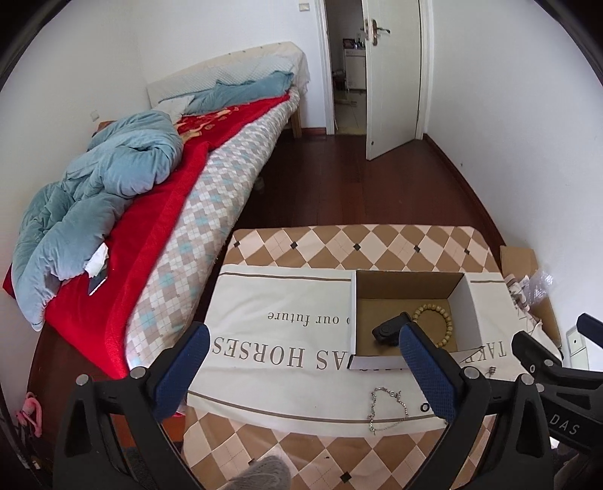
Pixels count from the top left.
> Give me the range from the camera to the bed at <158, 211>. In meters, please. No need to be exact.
0.50 m
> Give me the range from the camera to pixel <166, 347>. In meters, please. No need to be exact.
0.34 m
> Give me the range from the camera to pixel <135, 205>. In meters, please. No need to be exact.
0.56 m
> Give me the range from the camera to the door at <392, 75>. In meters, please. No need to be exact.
1.16 m
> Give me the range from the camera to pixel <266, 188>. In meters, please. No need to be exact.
1.41 m
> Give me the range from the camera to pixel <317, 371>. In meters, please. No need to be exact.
0.29 m
